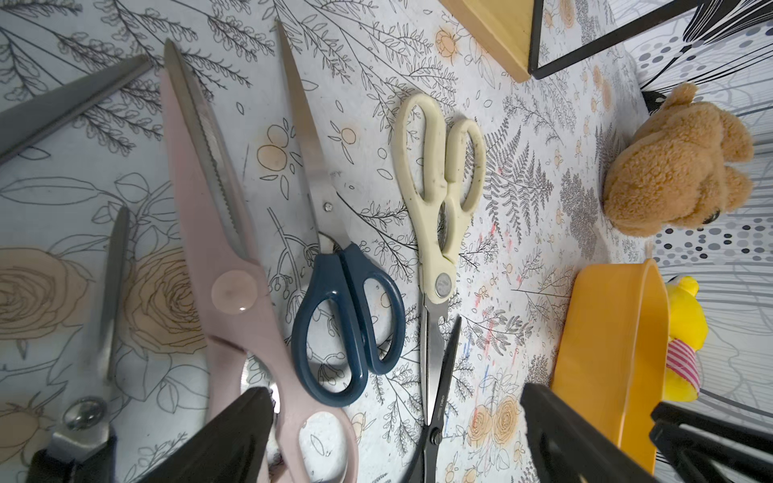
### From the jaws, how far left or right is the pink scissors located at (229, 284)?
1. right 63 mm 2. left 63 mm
2

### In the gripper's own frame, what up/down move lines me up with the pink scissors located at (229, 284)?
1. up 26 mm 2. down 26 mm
1

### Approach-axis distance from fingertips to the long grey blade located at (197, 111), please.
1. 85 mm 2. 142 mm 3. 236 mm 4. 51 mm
4

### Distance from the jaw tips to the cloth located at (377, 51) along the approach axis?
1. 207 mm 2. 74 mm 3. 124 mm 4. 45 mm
3

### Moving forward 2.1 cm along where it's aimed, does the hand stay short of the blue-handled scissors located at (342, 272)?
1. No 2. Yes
2

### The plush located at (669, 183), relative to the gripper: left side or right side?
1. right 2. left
1

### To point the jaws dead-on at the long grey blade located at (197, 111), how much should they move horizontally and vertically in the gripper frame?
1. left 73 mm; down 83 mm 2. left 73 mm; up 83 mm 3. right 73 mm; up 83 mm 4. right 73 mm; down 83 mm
2

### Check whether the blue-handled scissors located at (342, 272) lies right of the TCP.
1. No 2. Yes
1

